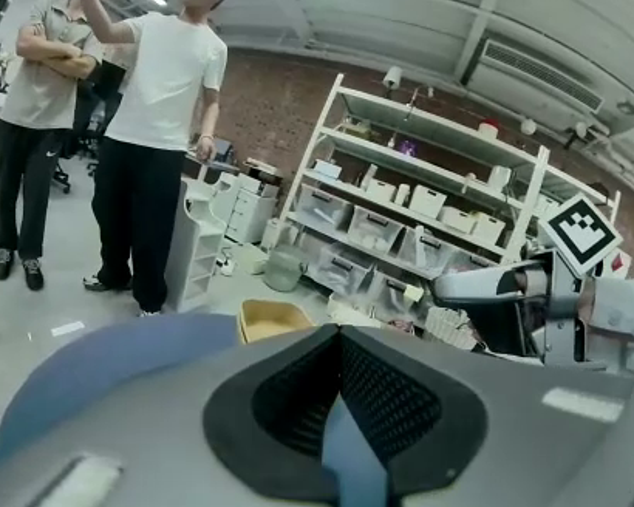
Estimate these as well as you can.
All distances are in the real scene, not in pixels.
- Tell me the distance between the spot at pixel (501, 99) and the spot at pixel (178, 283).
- roughly 3.18 metres
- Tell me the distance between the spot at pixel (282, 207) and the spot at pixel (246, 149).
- roughly 0.93 metres
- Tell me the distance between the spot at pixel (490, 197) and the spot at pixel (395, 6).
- roughly 2.00 metres
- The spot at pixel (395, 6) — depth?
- Roughly 1.38 metres.
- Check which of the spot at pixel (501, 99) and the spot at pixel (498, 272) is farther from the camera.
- the spot at pixel (501, 99)
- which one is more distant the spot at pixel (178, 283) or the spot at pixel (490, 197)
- The more distant is the spot at pixel (490, 197).
